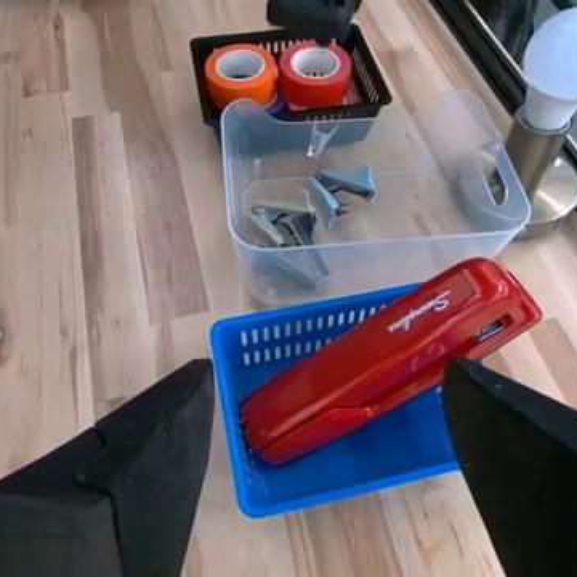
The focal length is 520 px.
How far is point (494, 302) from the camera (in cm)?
24.4
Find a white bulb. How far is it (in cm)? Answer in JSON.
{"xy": [566, 80], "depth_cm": 33.1}
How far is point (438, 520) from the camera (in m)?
0.32
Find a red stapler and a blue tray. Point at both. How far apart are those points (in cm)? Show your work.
Red stapler: pixel (388, 361), depth ≈ 26.0 cm
Blue tray: pixel (244, 465), depth ≈ 27.6 cm
Offset in the image plane ≈ 9.3 cm
Depth offset = 27.6 - 26.0 = 1.6 cm
Total distance = √(offset in the image plane² + depth offset²) = √(9.3² + 1.6²) = 9.4 cm
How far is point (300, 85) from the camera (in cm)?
44.0
